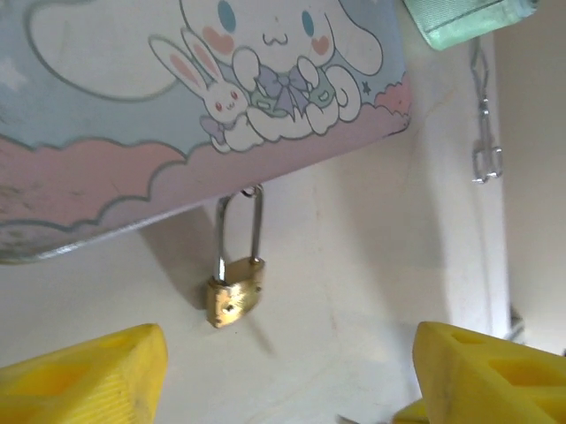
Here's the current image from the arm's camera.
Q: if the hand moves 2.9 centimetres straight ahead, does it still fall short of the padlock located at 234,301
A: Yes.
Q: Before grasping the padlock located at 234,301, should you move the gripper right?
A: No.
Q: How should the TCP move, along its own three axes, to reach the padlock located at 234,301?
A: Left by 2.5 centimetres / down by 3.6 centimetres / forward by 5.5 centimetres.
